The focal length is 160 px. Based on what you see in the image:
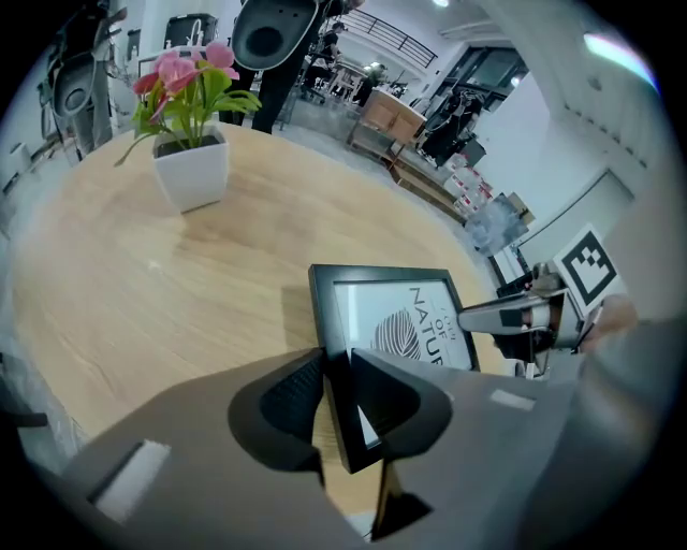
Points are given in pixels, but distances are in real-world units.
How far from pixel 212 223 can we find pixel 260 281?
88 millimetres

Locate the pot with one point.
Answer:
(193, 172)

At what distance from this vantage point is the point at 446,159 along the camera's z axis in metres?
2.183

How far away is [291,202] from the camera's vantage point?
0.202 meters

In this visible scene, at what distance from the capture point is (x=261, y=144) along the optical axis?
24.4 cm

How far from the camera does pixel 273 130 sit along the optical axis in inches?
50.31

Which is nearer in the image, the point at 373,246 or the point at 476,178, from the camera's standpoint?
the point at 373,246

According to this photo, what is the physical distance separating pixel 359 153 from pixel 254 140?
6.438ft

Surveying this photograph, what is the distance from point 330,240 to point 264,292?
4.00 inches

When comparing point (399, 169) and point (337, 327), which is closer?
point (337, 327)

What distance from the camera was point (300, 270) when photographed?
0.534 ft

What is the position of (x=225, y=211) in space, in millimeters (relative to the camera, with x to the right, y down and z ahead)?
(-132, -71, 155)

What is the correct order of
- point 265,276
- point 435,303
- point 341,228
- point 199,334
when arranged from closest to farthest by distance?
1. point 199,334
2. point 265,276
3. point 435,303
4. point 341,228

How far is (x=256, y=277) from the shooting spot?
5.53 inches

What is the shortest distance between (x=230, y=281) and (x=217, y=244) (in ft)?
0.146

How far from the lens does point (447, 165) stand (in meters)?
2.153

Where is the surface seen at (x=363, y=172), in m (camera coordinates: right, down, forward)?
(0.225, -1.028, 1.480)

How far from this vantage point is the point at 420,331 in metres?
0.146
